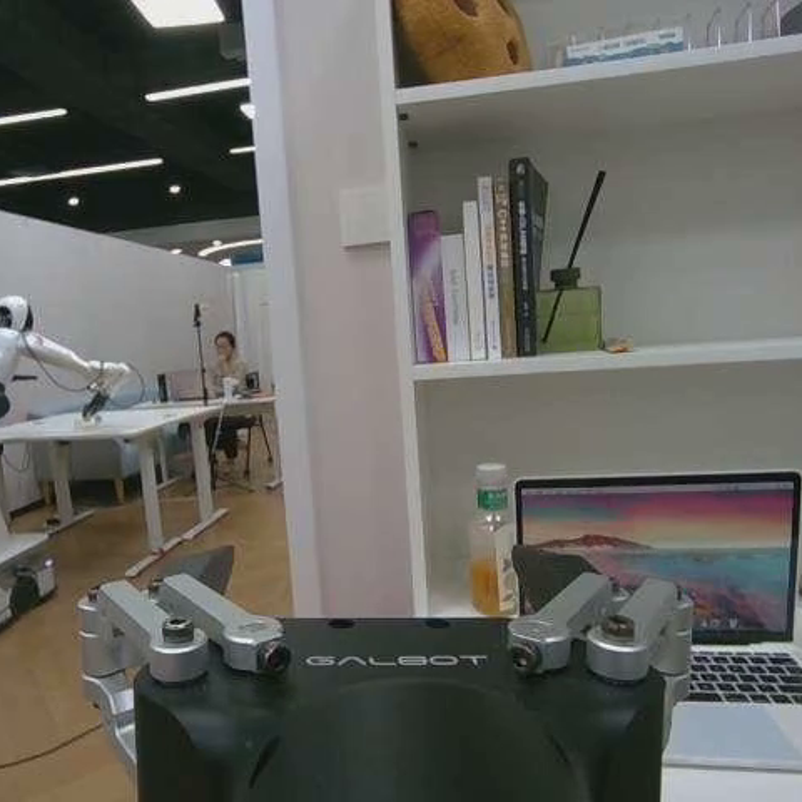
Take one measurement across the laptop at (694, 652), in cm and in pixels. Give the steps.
Real size ≈ 28.9 cm
Opposite edges: (690, 474), (697, 763)
Size in pixels = √((697 − 690)² + (763 − 474)²) = 289 px
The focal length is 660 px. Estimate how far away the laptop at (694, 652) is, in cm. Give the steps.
Distance = focal length × real size ÷ size in pixels = 660 × 28.9 ÷ 289 = 66.0 cm
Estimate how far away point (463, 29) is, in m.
0.80
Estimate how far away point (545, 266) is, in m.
1.04
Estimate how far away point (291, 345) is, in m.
1.13
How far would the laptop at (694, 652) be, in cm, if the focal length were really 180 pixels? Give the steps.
Distance = focal length × real size ÷ size in pixels = 180 × 28.9 ÷ 289 = 18.0 cm
